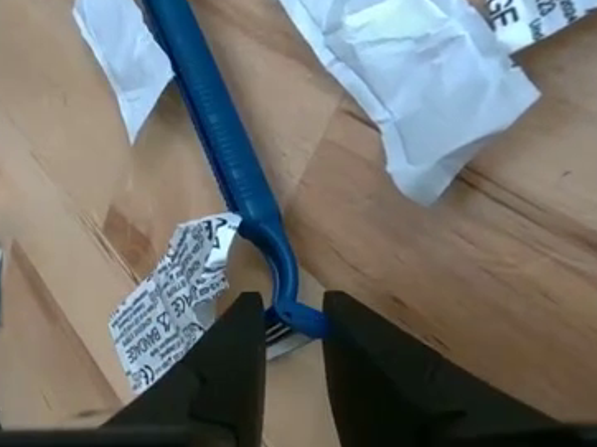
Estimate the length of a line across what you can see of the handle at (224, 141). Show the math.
True size ~ 1.1 cm
Edge pixels: (205, 150), (246, 133)
Size in pixels = sqrt((246 - 205)**2 + (150 - 133)**2) = 44 px
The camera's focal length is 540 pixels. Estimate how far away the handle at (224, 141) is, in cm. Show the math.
Depth = focal length * true size / size in pixels = 540 * 1.1 / 44 = 13.5 cm
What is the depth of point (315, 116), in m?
0.121
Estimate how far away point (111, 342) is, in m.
0.185
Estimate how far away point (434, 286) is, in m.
0.104
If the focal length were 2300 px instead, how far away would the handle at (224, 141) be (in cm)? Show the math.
Depth = focal length * true size / size in pixels = 2300 * 1.1 / 44 = 57.5 cm
